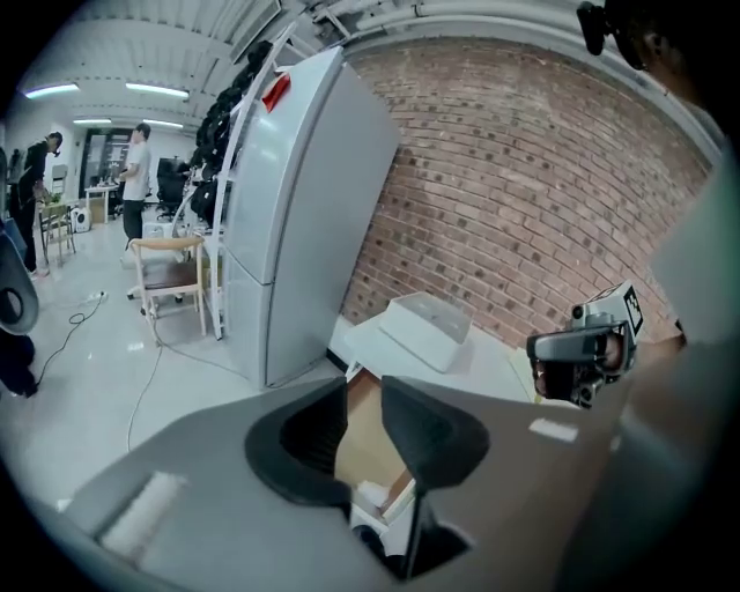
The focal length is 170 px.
Question: Is the gap between the camera and the drawer near x=367, y=441 smaller than 20 centimetres?
Answer: no

Question: the depth at the spot at pixel x=350, y=367? Use cm. A rough figure will do.
Answer: 48 centimetres from the camera.

Question: Which of the two, the spot at pixel x=285, y=223 or the spot at pixel x=518, y=311, is further from the camera?
Answer: The spot at pixel x=518, y=311 is further.

Question: camera distance: the spot at pixel x=453, y=183 less than the spot at pixel x=337, y=356?
Answer: yes

Question: Depth-wise, which is further back, the spot at pixel x=371, y=134 or the spot at pixel x=337, y=345?
Answer: Farther: the spot at pixel x=337, y=345

